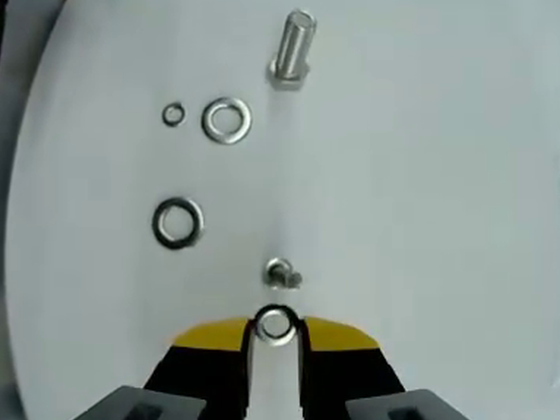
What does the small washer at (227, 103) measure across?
The small washer at (227, 103) has a width of 36mm.
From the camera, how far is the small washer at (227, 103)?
The depth at the small washer at (227, 103) is 228mm.
